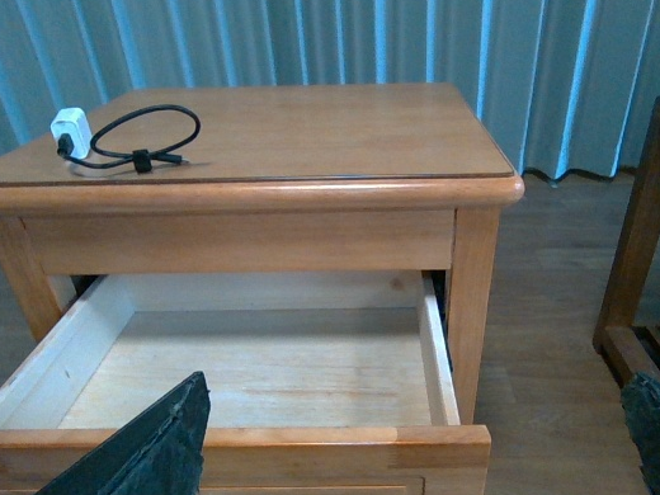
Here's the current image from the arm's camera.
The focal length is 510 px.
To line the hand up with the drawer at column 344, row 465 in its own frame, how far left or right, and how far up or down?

Go 2.1 cm to the left and 18.1 cm down.

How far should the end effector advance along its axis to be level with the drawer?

Around 12.7 cm to go.

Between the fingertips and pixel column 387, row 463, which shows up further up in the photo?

The fingertips are further up in the photo.

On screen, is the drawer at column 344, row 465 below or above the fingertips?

The drawer at column 344, row 465 appears below the fingertips in the photo.

